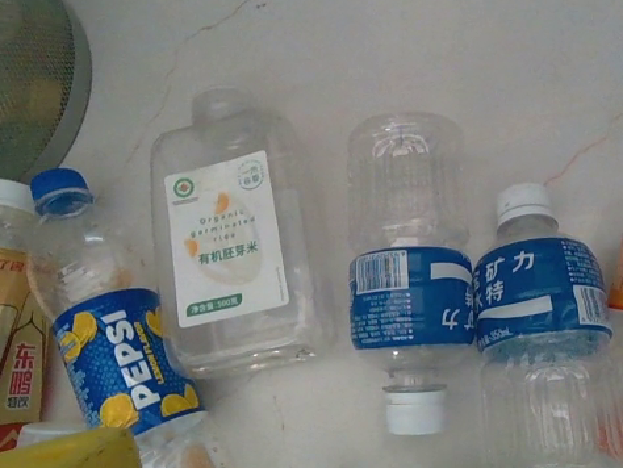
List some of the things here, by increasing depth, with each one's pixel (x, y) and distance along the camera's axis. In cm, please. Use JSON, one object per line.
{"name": "clear bottle blue label", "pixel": [529, 287], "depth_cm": 23.7}
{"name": "clear flat plastic bottle", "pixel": [412, 312], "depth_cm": 24.0}
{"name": "clear bottle blue label", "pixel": [400, 297], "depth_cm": 24.1}
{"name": "clear bottle blue label", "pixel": [111, 345], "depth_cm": 26.3}
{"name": "clear flat plastic bottle", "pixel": [237, 225], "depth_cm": 27.2}

